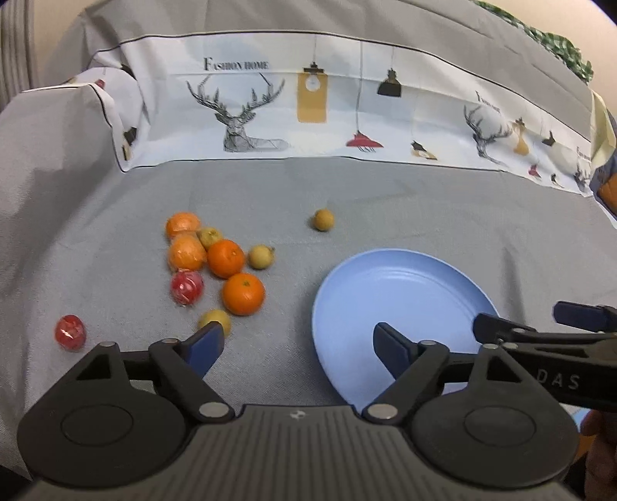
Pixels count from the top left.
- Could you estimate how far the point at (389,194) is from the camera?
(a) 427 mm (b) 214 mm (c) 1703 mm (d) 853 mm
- (a) 427 mm
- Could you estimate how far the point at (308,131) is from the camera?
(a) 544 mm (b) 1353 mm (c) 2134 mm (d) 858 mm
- (a) 544 mm
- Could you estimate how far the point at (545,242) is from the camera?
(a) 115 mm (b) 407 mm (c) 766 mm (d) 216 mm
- (b) 407 mm
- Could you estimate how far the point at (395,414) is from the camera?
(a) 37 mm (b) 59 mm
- (b) 59 mm
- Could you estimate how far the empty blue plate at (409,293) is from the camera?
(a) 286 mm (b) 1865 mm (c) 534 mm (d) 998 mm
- (a) 286 mm
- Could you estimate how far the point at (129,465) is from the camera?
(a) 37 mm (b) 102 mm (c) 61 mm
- (a) 37 mm
